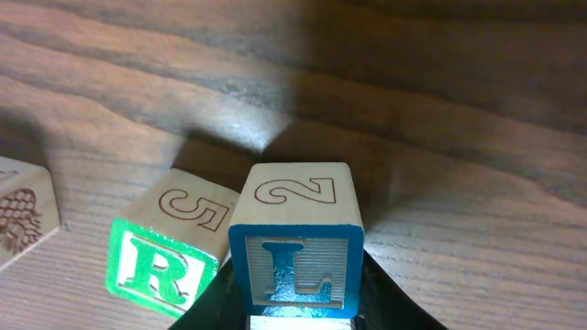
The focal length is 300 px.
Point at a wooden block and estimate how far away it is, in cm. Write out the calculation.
Position in the image: (296, 235)
Opposite edges: (229, 240), (362, 240)
Apparent size = 362 − 229 = 133 px
Actual size ≈ 3.1 cm
Distance = focal length × actual size / apparent size = 300 × 3.1 / 133 = 7.0 cm
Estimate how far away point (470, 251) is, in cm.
9.9
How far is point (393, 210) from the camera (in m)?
0.097
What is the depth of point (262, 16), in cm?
7.9
